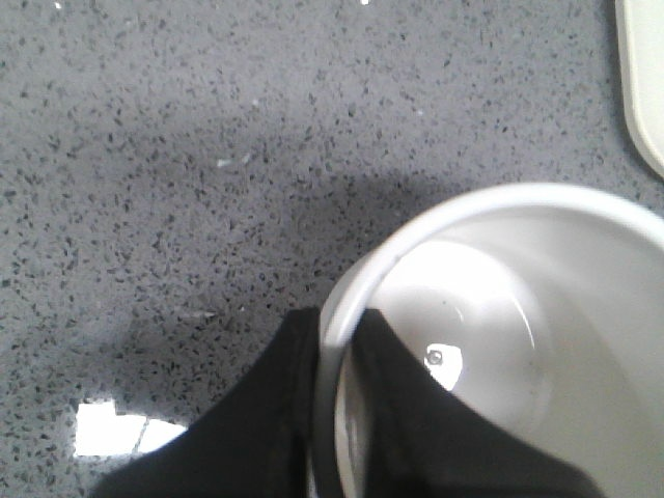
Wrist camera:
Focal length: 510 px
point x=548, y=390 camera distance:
169 mm
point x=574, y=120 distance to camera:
209 mm
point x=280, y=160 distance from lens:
188 mm
